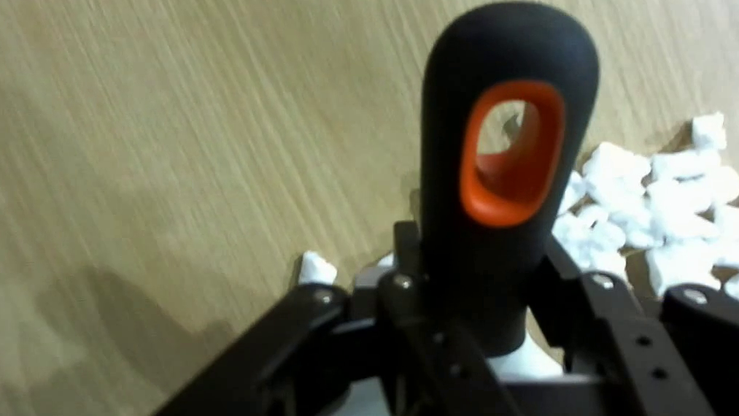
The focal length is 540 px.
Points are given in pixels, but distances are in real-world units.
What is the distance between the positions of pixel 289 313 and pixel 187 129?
20.4 cm

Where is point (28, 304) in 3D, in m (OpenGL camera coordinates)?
(-0.190, -0.054, -0.301)

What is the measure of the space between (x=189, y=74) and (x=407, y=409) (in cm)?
23.7

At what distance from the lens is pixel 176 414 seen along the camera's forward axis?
86mm

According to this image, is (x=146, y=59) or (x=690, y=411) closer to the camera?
(x=690, y=411)

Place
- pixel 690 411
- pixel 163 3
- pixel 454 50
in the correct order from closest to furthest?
pixel 690 411
pixel 454 50
pixel 163 3

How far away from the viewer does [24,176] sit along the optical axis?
0.291m

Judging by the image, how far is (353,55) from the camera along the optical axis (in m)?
0.283

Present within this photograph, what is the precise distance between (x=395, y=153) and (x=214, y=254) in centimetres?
11.4

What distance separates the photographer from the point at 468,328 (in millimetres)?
148

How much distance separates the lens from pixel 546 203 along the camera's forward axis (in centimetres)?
12.2

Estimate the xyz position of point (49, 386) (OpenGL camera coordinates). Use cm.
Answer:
(-18.2, -10.1, -30.7)

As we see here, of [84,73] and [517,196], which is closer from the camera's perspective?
[517,196]

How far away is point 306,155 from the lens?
291 mm

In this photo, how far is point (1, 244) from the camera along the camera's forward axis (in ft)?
0.973

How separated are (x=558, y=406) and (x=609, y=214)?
8.95 inches

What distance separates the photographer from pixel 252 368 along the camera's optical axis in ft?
0.316

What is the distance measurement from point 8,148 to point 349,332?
26.3 cm

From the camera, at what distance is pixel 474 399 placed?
0.267ft

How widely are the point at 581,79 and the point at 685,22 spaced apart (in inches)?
9.18

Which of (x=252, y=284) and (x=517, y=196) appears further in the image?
(x=252, y=284)

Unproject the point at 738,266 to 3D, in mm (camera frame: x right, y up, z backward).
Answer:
(204, -32, -296)

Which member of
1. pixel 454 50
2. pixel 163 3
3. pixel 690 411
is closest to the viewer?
pixel 690 411
